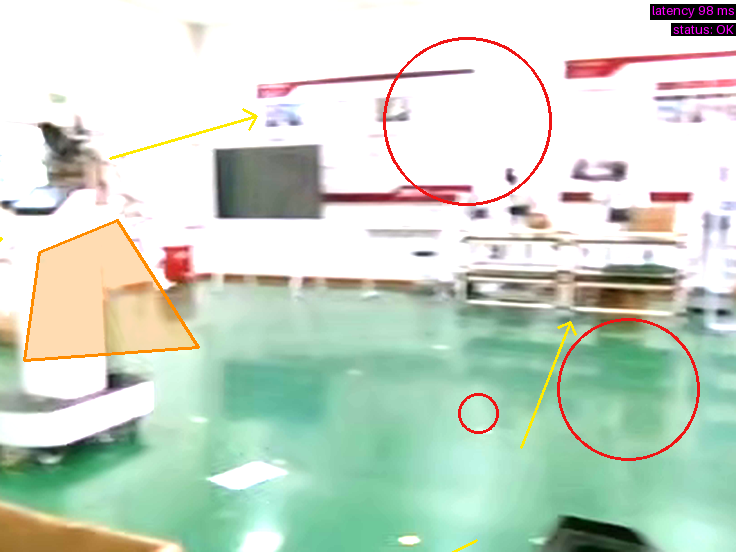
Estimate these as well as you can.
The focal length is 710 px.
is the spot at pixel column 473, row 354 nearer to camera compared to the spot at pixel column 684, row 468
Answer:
No
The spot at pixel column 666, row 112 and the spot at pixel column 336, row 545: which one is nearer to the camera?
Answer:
The spot at pixel column 336, row 545 is closer.
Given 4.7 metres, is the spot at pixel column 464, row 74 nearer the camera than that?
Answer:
No
